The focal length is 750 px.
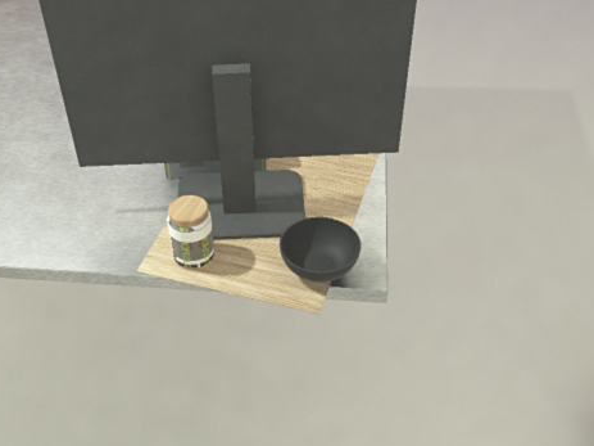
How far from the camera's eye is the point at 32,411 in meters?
2.065

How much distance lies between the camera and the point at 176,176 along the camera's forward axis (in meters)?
1.363

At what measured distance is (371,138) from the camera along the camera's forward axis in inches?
48.26

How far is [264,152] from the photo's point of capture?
1230 millimetres

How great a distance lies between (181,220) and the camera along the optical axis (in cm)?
112.5

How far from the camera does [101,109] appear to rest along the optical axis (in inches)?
45.40

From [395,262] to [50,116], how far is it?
1.345 m

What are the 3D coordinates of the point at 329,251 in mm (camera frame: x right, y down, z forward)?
(50, 45, 1218)

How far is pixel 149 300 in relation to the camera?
238.6cm

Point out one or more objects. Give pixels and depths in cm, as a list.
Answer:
- monitor [235,71]: 110.2 cm
- bowl [320,248]: 122.1 cm
- jar [190,231]: 113.5 cm

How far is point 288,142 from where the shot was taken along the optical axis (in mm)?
1219

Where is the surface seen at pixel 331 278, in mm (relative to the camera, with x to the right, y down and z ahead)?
(51, 83, 1136)

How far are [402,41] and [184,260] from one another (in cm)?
46.1

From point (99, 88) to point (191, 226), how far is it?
25.3 centimetres
